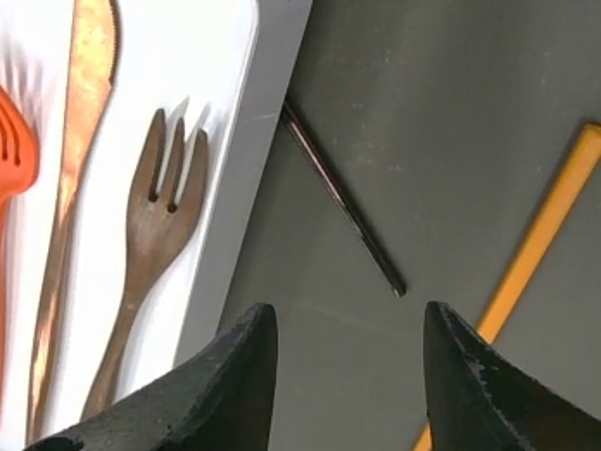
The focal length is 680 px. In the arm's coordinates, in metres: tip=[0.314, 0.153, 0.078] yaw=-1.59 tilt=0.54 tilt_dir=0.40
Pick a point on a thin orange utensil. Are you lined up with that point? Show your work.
Thin orange utensil: at (7, 149)
Going straight down, the gripper lands at: (402, 214)
Gap right in the picture ≈ -0.133 m
Gap up in the picture ≈ 0.012 m
Picture right, in the arm's axes = (cos(yaw), sin(yaw)) = (cos(-1.59), sin(-1.59)) = (-0.019, -1.000)
Picture up, in the arm's axes = (-sin(yaw), cos(yaw)) = (1.000, -0.019)
Move = gap right · picture right + gap up · picture up = -0.133 · (-0.019, -1.000) + 0.012 · (1.000, -0.019) = (0.015, 0.133) m
Goal = tip + move = (0.314, 0.153) + (0.015, 0.133) = (0.329, 0.286) m
Length of the move = √(0.015² + 0.133²) = 0.134 m
Lined up (within 0.02 m)? 0.134 ≥ 0.02, so no
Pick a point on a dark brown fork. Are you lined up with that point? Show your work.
Dark brown fork: at (161, 227)
Going straight down, the gripper lands at: (402, 214)
Gap right in the picture ≈ -0.078 m
Gap up in the picture ≈ -0.008 m
Picture right, in the arm's axes = (cos(yaw), sin(yaw)) = (cos(-1.59), sin(-1.59)) = (-0.019, -1.000)
Picture up, in the arm's axes = (-sin(yaw), cos(yaw)) = (1.000, -0.019)
Move = gap right · picture right + gap up · picture up = -0.078 · (-0.019, -1.000) + (-0.008) · (1.000, -0.019) = (-0.007, 0.078) m
Goal = tip + move = (0.314, 0.153) + (-0.007, 0.078) = (0.307, 0.231) m
Length of the move = √((-0.007)² + 0.078²) = 0.078 m
Lined up (within 0.02 m)? 0.078 ≥ 0.02, so no
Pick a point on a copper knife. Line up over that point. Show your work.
Copper knife: at (92, 64)
Going straight down, the gripper lands at: (402, 214)
Gap right in the picture ≈ -0.095 m
Gap up in the picture ≈ 0.042 m
Picture right, in the arm's axes = (cos(yaw), sin(yaw)) = (cos(-1.59), sin(-1.59)) = (-0.019, -1.000)
Picture up, in the arm's axes = (-sin(yaw), cos(yaw)) = (1.000, -0.019)
Move = gap right · picture right + gap up · picture up = -0.095 · (-0.019, -1.000) + 0.042 · (1.000, -0.019) = (0.044, 0.094) m
Goal = tip + move = (0.314, 0.153) + (0.044, 0.094) = (0.358, 0.247) m
Length of the move = √(0.044² + 0.094²) = 0.104 m
Lined up to begin with (within 0.02 m)? 0.104 ≥ 0.02, so no
